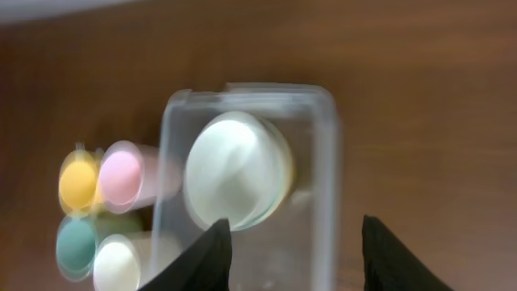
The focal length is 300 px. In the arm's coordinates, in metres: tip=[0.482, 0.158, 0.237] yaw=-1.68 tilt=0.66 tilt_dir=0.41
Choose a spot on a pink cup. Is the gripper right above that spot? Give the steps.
Pink cup: pixel (129, 170)
Going straight down, the gripper lands at: (371, 187)
Error right in the image: about -0.281 m
Error up in the image: about 0.014 m
Image right, in the arm's axes = (cos(yaw), sin(yaw)) = (cos(-1.68), sin(-1.68)) = (-0.109, -0.994)
Image up, in the arm's axes = (-sin(yaw), cos(yaw)) = (0.994, -0.109)
Move = error right * image right + error up * image up = -0.281 * (-0.109, -0.994) + 0.014 * (0.994, -0.109) = (0.045, 0.278) m
Goal = tip + move = (0.482, 0.158) + (0.045, 0.278) = (0.527, 0.436) m
Distance to move = sqrt(0.045^2 + 0.278^2) = 0.282 m
Lined up (within 0.02 m)? 0.282 >= 0.02, so no
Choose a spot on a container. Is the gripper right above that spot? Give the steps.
Container: pixel (283, 262)
Going straight down, the gripper lands at: (371, 187)
Error right in the image: about -0.102 m
Error up in the image: about -0.090 m
Image right, in the arm's axes = (cos(yaw), sin(yaw)) = (cos(-1.68), sin(-1.68)) = (-0.109, -0.994)
Image up, in the arm's axes = (-sin(yaw), cos(yaw)) = (0.994, -0.109)
Move = error right * image right + error up * image up = -0.102 * (-0.109, -0.994) + (-0.090) * (0.994, -0.109) = (-0.078, 0.111) m
Goal = tip + move = (0.482, 0.158) + (-0.078, 0.111) = (0.404, 0.269) m
Distance to move = sqrt((-0.078)^2 + 0.111^2) = 0.136 m
Lined up (within 0.02 m)? 0.136 >= 0.02, so no
